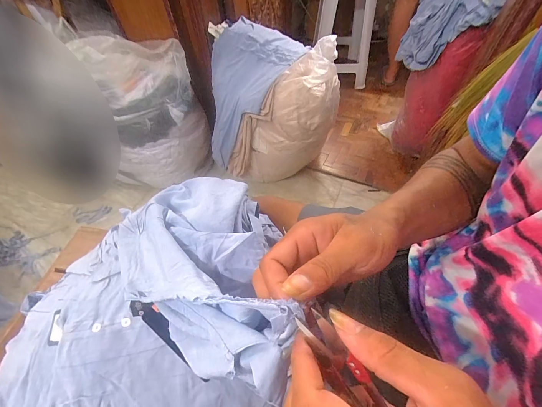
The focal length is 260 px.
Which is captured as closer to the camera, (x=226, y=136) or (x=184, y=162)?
(x=226, y=136)

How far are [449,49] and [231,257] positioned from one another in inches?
39.88

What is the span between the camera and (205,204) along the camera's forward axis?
0.402m

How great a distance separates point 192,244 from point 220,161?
2.826 feet

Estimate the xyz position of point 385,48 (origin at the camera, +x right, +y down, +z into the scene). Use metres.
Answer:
(0.787, -1.065, 1.770)

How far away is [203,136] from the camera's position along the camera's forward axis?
1.243 m

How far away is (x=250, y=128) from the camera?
106.7 cm

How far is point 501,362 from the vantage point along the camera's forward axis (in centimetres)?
22.7

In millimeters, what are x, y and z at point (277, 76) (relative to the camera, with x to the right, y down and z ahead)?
(23, -469, 952)

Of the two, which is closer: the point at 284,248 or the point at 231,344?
the point at 284,248

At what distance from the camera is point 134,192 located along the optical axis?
130.0cm

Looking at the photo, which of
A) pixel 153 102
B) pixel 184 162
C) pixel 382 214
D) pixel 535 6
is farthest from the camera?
pixel 184 162

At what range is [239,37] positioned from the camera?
1042 mm

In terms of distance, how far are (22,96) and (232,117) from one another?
3.442 ft

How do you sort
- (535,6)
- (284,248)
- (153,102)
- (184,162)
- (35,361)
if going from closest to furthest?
(284,248), (35,361), (535,6), (153,102), (184,162)

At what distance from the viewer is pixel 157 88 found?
970mm

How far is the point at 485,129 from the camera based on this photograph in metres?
0.279

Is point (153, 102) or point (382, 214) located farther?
point (153, 102)

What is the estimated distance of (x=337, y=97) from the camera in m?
1.099

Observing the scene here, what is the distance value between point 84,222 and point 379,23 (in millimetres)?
2427

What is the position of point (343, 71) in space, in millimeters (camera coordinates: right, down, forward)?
(463, -846, 1644)

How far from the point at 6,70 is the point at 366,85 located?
1.935 meters

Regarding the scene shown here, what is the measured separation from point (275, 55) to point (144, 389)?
108.0 centimetres
